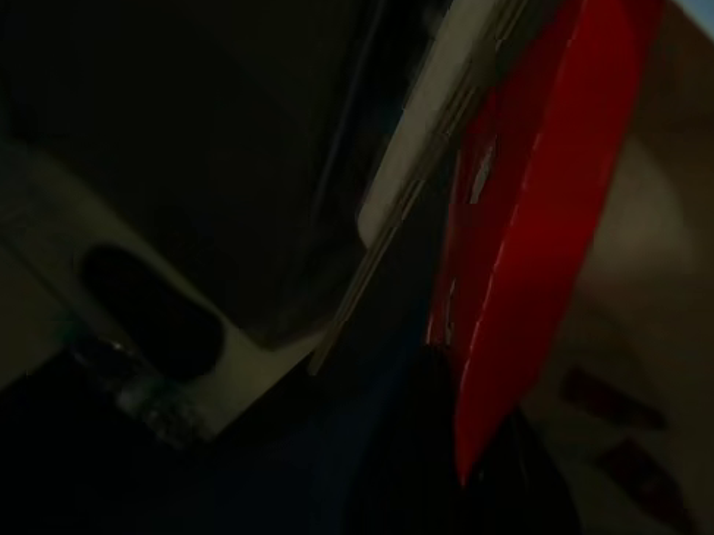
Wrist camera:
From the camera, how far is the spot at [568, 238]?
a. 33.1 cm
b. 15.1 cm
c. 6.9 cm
c
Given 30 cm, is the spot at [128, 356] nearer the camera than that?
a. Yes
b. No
b
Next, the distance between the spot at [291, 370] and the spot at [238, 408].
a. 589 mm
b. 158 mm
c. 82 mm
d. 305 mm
c
